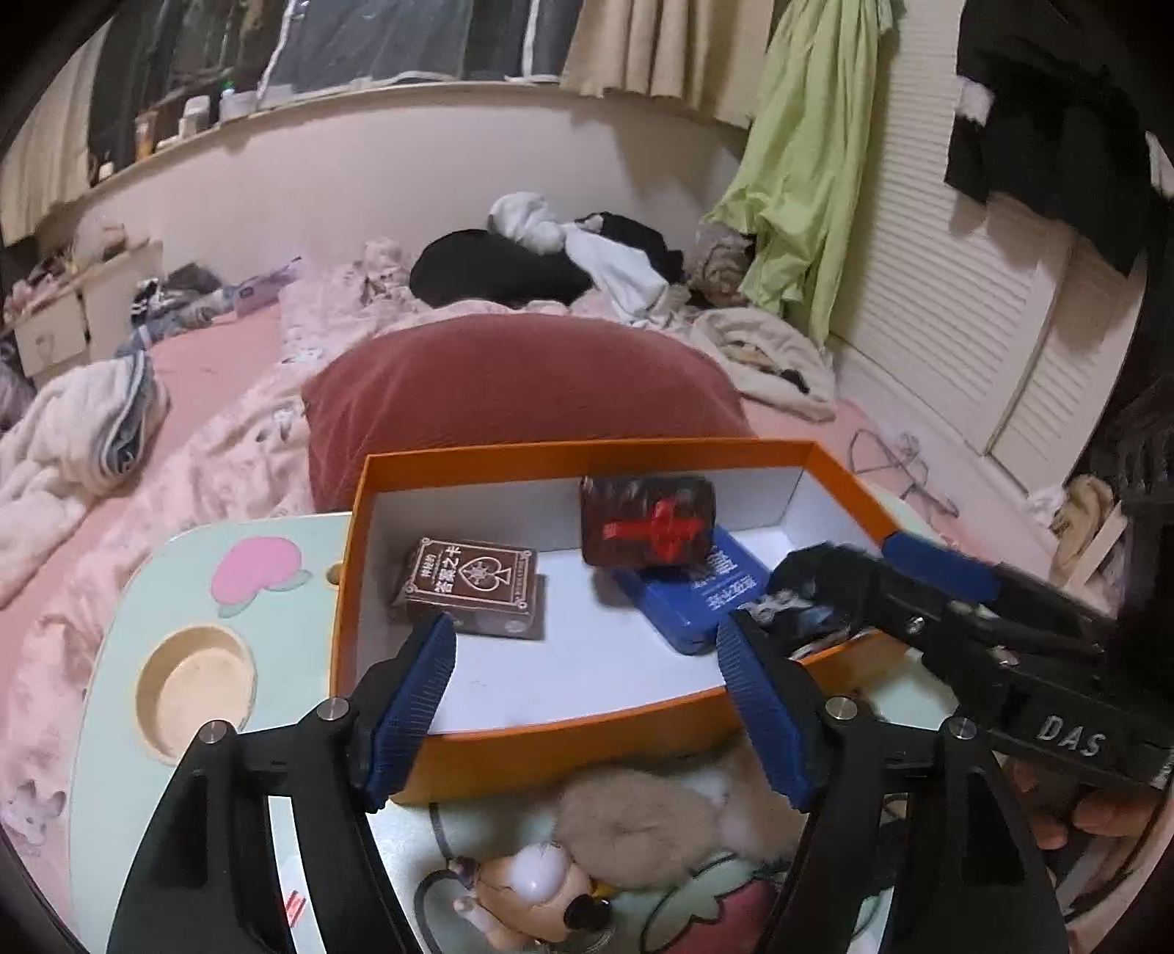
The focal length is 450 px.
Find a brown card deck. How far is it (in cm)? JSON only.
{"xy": [470, 588], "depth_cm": 18.8}
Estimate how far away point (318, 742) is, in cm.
6.0
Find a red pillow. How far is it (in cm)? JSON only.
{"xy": [514, 390], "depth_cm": 27.7}
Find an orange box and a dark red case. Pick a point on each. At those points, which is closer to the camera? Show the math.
Orange box: pixel (558, 723), depth ≈ 9.8 cm
Dark red case: pixel (648, 522), depth ≈ 19.2 cm
Compare the depths: 9.8 < 19.2
Answer: orange box
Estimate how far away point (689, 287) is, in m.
1.124
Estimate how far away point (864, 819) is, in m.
0.043
